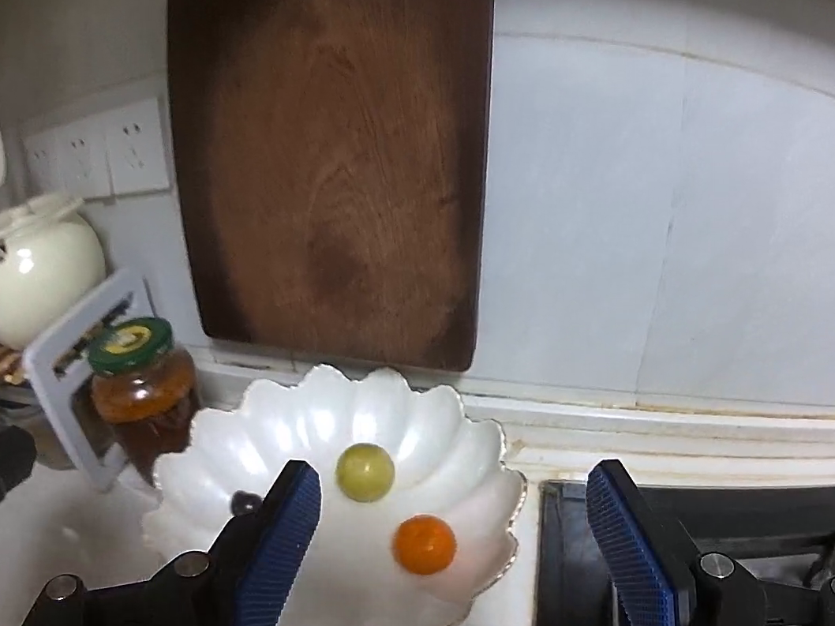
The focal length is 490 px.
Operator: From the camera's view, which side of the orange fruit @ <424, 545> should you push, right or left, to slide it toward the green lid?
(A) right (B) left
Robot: A
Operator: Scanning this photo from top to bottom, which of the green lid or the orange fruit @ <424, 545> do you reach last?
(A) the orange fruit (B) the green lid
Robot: A
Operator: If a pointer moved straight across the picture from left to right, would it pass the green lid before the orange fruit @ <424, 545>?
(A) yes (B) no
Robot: A
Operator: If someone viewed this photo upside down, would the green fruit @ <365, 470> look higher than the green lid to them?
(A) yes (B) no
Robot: A
